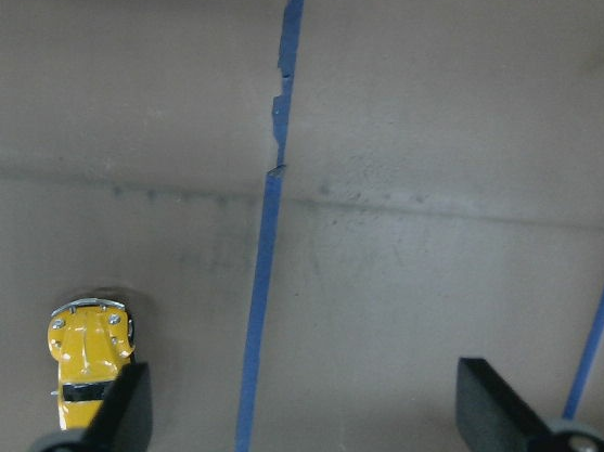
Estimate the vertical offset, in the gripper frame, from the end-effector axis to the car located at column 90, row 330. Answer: down: 3.5 cm
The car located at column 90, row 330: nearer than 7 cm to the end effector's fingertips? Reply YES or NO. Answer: NO
